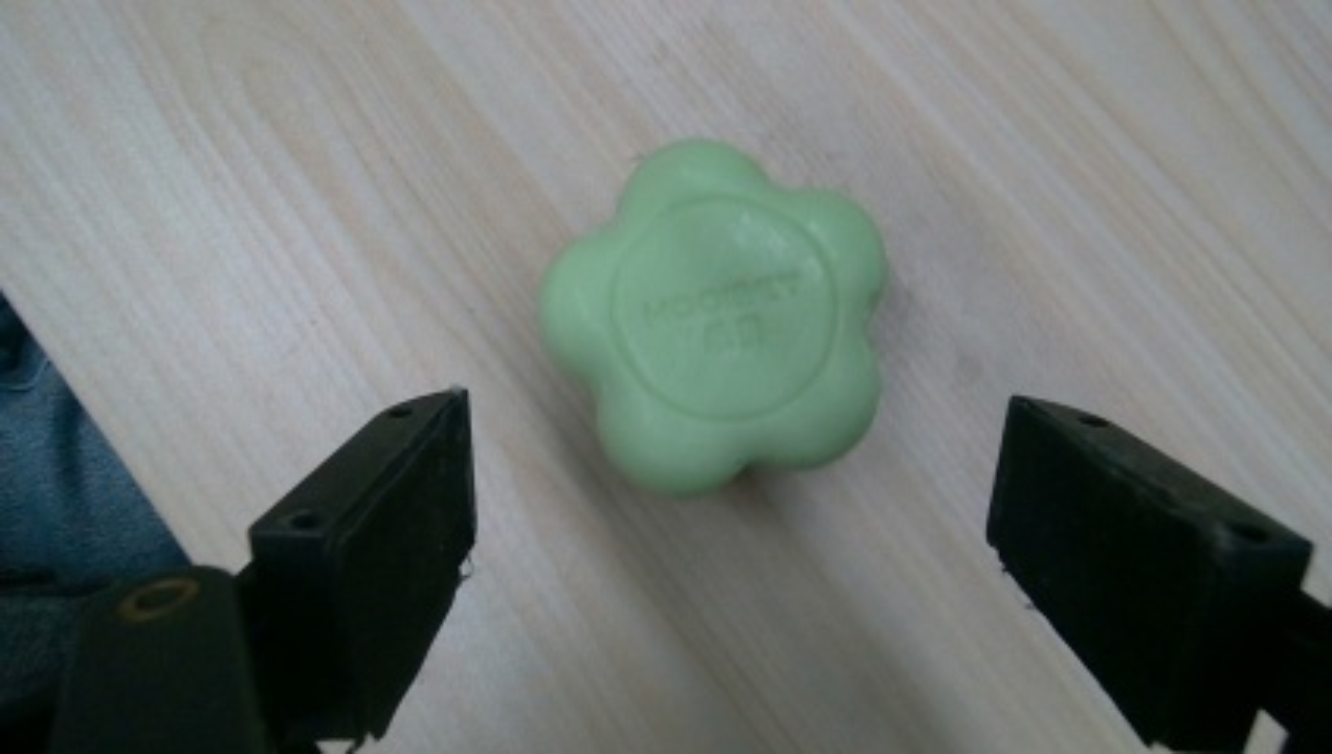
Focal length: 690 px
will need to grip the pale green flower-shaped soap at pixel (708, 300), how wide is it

0.058 m

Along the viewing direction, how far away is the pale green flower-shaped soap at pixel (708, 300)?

0.118 m

